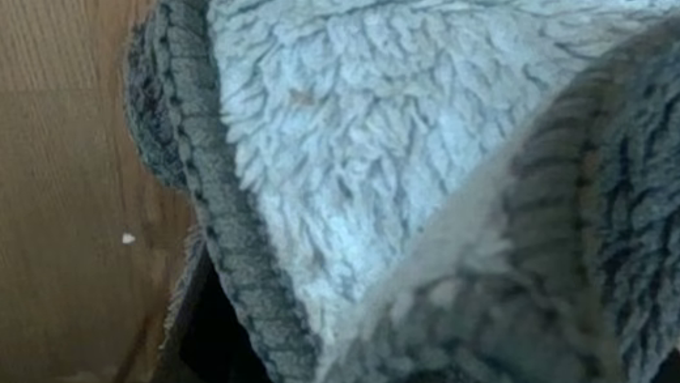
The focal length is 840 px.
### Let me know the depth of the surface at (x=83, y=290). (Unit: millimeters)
I'd estimate 544mm.

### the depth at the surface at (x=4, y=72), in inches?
Somewhere near 18.9in.

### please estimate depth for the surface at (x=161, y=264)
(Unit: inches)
21.2in or so.

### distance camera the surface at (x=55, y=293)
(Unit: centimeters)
It's roughly 54.5cm from the lens.

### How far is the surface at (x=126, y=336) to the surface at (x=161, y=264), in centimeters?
About 6.0cm.

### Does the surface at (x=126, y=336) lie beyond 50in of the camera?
No

